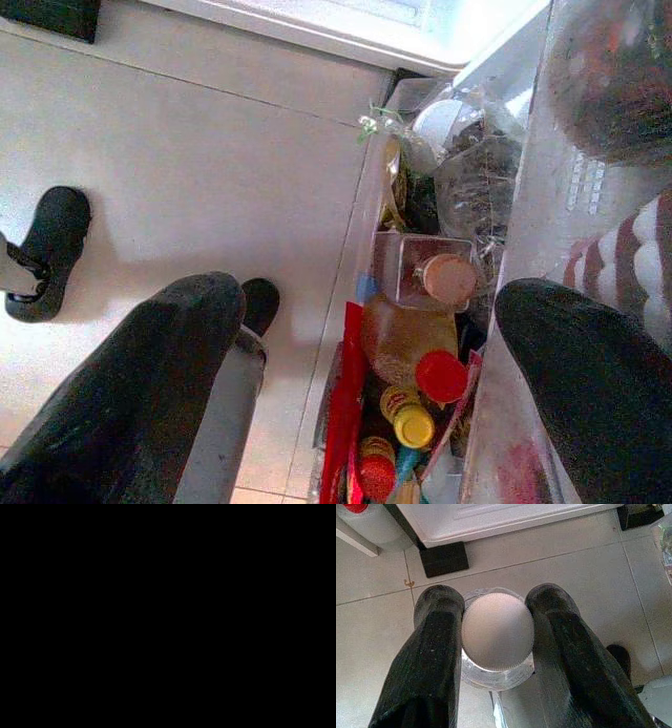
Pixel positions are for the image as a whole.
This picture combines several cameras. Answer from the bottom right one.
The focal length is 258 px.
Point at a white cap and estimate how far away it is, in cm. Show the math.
Location: (498, 629)
Edge pixels: (497, 592), (497, 670)
Apparent size = 670 - 592 = 78 px
True size ≈ 2.6 cm
Depth = focal length × true size / apparent size = 258 × 2.6 / 78 = 8.6 cm
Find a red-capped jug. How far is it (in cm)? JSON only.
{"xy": [361, 509], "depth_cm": 46.8}
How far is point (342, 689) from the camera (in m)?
0.65
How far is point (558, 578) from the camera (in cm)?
67.5
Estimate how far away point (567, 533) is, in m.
0.68
